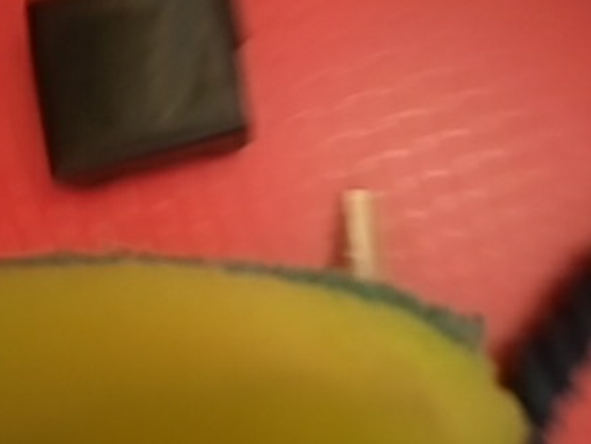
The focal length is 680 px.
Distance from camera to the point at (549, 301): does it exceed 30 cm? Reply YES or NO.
NO

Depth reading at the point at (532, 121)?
about 17.9 cm

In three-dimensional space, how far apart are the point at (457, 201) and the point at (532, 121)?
about 2.9 cm

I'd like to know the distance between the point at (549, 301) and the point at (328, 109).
about 7.6 cm

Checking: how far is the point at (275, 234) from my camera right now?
about 17.3 cm

